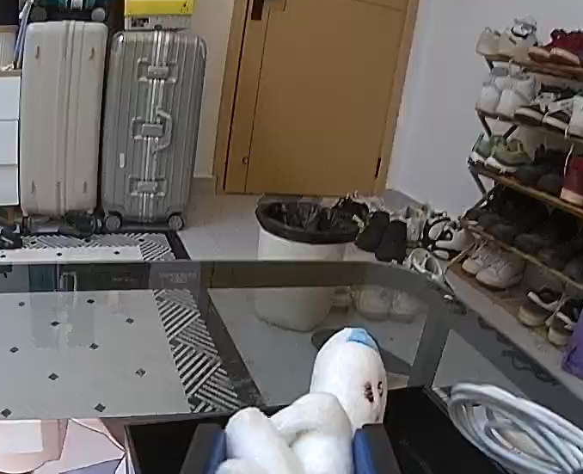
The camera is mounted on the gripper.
Question: Could you tell me how far apart the spot at pixel (577,385) and the spot at pixel (144,155) really are? Use centimeters. Tell me briefly.
Answer: Approximately 162 centimeters.

Question: Between the spot at pixel (472,297) and the spot at pixel (279,0), which is further from where the shot was taken? Tell me briefly.
Answer: I'd go with the spot at pixel (279,0).

Question: Where along the depth axis is the spot at pixel (577,385), counting from the camera? Use centimeters. Tell me briefly.
Answer: Around 133 centimeters.

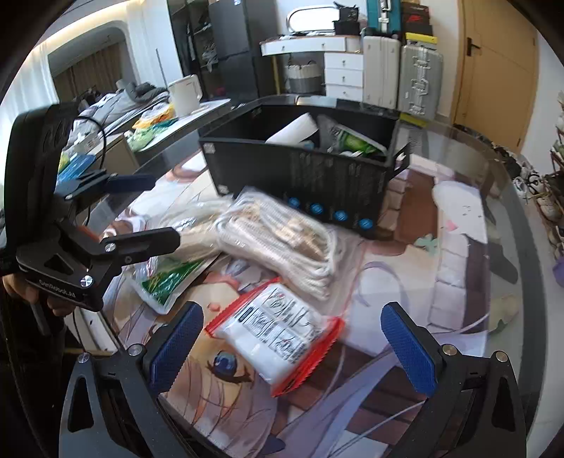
Question: Could you tell me how far apart the spot at pixel (462,155) and the spot at pixel (346,223) really are? Use centimeters. Tell me briefly.
Answer: Approximately 35 centimeters.

Question: Between the spot at pixel (157,93) and the spot at pixel (346,223), which is further from where the shot was taken? Tell me briefly.
Answer: I'd go with the spot at pixel (157,93).

Question: Where along the depth axis is the spot at pixel (204,177), counting from the camera? Use centimeters. Tell me briefly.
Answer: Around 27 centimeters.

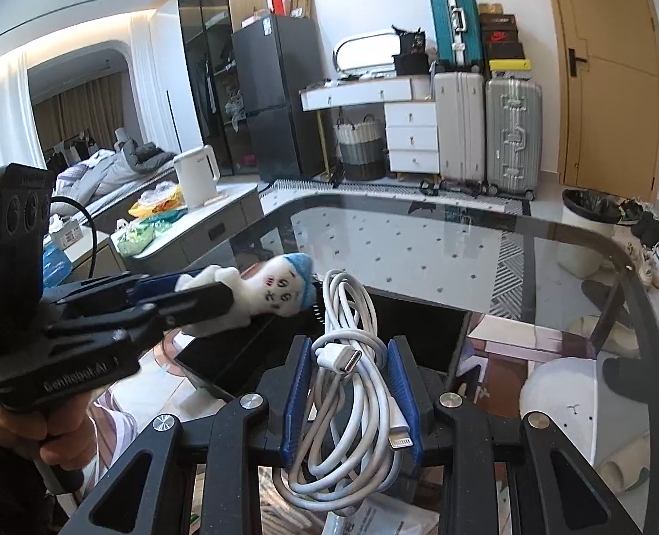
Question: Could you tell me how far apart the spot at pixel (123,267) and the spot at pixel (528,182) really are? Use centimeters. Tell me briefly.
Answer: Approximately 198 centimeters.

Question: Between the spot at pixel (215,129) and the spot at pixel (450,149), which is further from where the shot was taken? Tell me briefly.
Answer: I'd go with the spot at pixel (215,129).

Question: Where along the depth axis is the spot at pixel (123,267), counting from the camera? Use centimeters. Tell me briefly.
Answer: Around 67 centimeters.

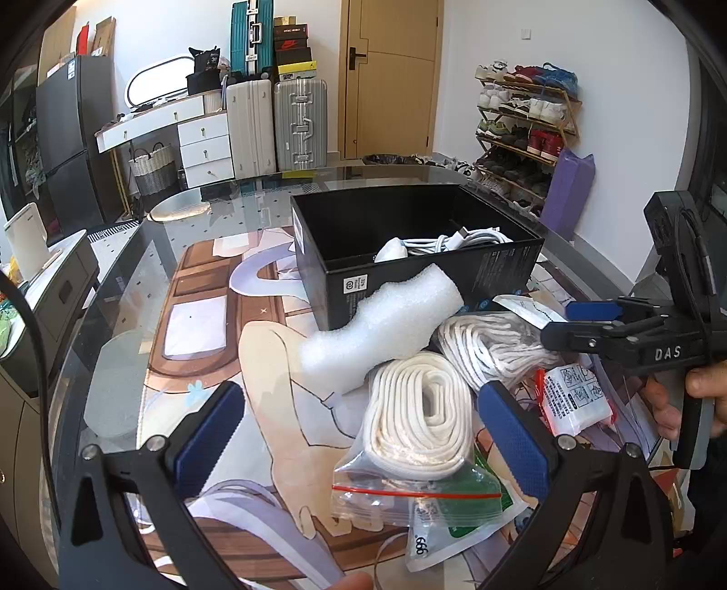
Question: Could you tell me how far apart the spot at pixel (179,375) and the spot at pixel (296,381) really are? Use centimeters. Tell me briefly.
Answer: Approximately 9 centimeters.

Question: Between the spot at pixel (450,391) and the spot at pixel (296,381), which is further from where the shot was taken? Tell me briefly.
Answer: I'd go with the spot at pixel (296,381).

Question: Where along the depth axis is the spot at pixel (179,375), counting from the camera? Use centimeters. Tell me briefly.
Answer: Around 16 centimeters.

